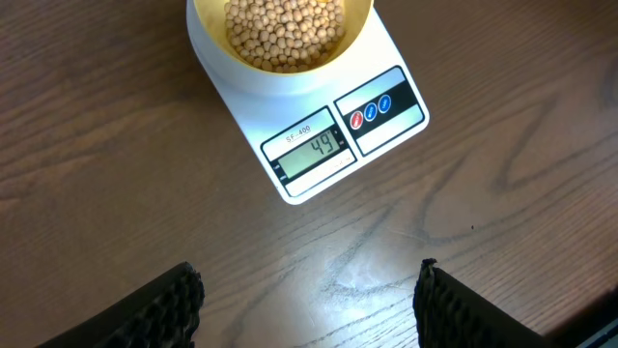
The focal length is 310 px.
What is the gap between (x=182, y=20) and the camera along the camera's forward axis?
0.914 feet

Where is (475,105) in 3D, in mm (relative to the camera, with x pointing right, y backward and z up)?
(158, -301, 66)

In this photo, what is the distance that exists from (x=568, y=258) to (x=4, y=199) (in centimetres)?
52.7

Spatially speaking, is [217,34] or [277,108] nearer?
[217,34]

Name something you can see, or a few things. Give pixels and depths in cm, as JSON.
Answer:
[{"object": "beans", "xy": [285, 35], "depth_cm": 23.2}, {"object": "worktop", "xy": [97, 174], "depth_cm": 27.4}, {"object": "display", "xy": [314, 150], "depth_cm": 27.1}, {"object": "scale", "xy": [323, 101], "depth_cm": 26.7}]

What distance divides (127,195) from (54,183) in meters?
0.063

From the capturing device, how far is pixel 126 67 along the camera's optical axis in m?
0.275

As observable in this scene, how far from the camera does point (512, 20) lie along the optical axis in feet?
0.993

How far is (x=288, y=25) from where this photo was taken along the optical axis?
0.231 m

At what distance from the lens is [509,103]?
0.303 meters

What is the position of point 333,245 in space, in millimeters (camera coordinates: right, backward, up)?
(21, -291, -65)

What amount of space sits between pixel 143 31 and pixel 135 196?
0.147 m

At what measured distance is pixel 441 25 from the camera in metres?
0.297

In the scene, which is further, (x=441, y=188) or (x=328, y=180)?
(x=441, y=188)

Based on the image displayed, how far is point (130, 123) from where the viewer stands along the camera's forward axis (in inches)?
10.86

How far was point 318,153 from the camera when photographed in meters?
0.272

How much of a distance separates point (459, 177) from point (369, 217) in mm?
95

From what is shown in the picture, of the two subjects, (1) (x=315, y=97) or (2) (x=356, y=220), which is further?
(2) (x=356, y=220)
